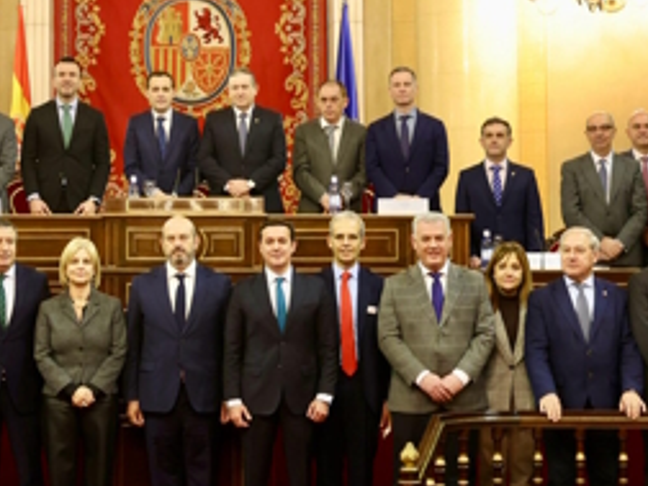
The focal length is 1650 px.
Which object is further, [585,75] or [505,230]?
[585,75]

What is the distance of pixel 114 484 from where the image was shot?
6.29 metres

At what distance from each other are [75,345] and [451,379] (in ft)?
4.48

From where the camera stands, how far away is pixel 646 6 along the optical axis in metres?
10.9

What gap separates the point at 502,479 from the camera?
16.9 feet

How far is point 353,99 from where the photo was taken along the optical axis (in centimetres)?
1032

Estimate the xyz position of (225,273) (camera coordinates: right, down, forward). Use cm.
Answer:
(-38, 12, 635)

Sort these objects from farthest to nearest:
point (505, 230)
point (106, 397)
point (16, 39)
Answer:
point (16, 39), point (505, 230), point (106, 397)

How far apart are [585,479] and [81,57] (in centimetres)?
640

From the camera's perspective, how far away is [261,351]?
6014 millimetres

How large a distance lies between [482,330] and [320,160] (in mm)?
1883

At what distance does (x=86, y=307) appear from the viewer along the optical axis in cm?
605

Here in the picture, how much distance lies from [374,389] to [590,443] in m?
0.80

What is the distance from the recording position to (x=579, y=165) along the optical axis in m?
7.67

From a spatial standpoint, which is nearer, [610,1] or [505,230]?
[505,230]

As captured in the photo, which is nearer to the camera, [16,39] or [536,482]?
[536,482]

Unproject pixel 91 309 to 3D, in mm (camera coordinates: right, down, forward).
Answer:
(-856, 247, 6045)

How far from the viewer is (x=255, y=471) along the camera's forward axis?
6004 mm

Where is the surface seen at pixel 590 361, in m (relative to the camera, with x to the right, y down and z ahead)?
(0.93, 0.41, 5.96)

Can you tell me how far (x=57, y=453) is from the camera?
604 cm

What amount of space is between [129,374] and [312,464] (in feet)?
2.54

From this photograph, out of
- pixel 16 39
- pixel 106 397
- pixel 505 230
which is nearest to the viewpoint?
pixel 106 397

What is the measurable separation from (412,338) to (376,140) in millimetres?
1903
